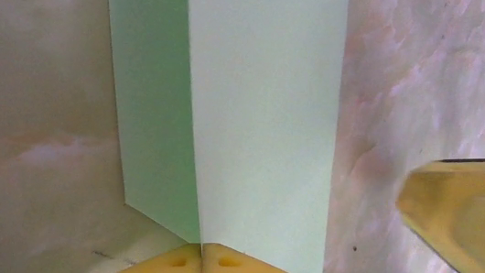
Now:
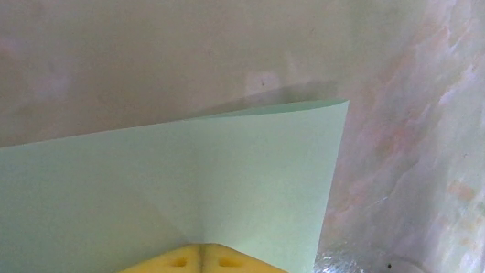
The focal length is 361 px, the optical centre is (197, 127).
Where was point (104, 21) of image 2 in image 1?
out of view
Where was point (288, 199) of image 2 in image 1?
[254, 149]
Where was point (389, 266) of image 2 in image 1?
[354, 248]
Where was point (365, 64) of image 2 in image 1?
[319, 40]
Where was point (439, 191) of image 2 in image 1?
[399, 182]
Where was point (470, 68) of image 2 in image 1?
[417, 67]
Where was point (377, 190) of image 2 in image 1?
[338, 164]
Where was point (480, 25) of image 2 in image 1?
[422, 29]
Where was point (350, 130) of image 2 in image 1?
[308, 98]
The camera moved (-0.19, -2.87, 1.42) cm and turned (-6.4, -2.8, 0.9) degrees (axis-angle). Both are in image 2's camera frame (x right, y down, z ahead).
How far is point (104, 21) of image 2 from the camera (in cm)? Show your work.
Same point in image 1: out of view, so can't triangulate
Depth by eye ~ 6.3 cm
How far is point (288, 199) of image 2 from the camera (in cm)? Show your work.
Same point in image 1: (254, 149)
Lens distortion: small
Without the rotation = (254, 149) rotated by (6.4, 2.8, -0.9) degrees = (272, 108)
Shift in y = 108 - 199 = -91 px
Pixels from centre = 108 - 127 = -19 px
Depth = (focal length * move down - pixels from centre * move ahead) / shift = (361 * (-2.87) - (-19) * 1.42) / (-91) = (-1036.07 - (-26.98)) / (-91) = -1009.09 / (-91) = 11.1 cm
